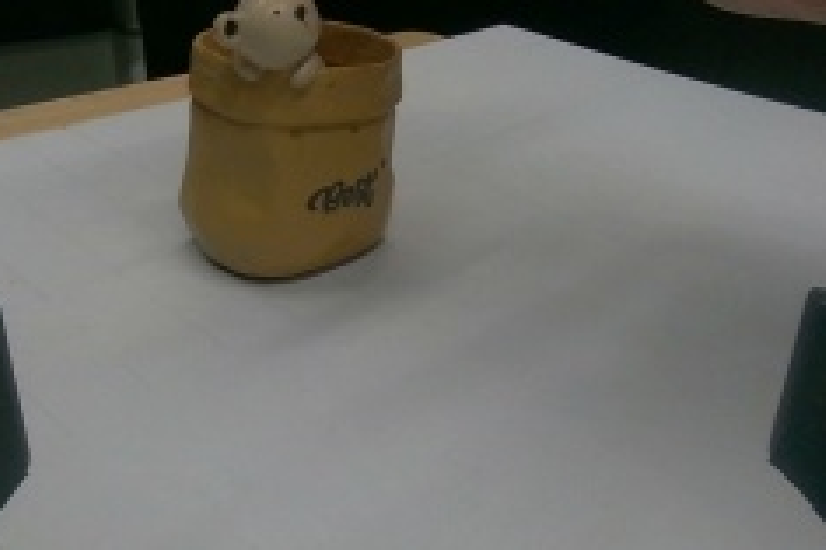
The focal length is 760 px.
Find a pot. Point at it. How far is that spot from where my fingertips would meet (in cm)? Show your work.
Where the fingertips would meet: at (395, 332), depth ≈ 10.8 cm
Pot: at (288, 155), depth ≈ 26.1 cm
Forward = object depth − fingertip depth = 26.1 − 10.8 = 15.3 cm
Right of the fingertips ≈ -3.0 cm
Down from the fingertips ≈ -6.7 cm
Distance = √(forward² + right² + down²) = √(15.3² + (-3.0)² + (-6.7)²) = 17.0 cm
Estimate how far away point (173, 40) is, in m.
1.769
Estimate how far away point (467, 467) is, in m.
0.216
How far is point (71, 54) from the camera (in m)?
1.713
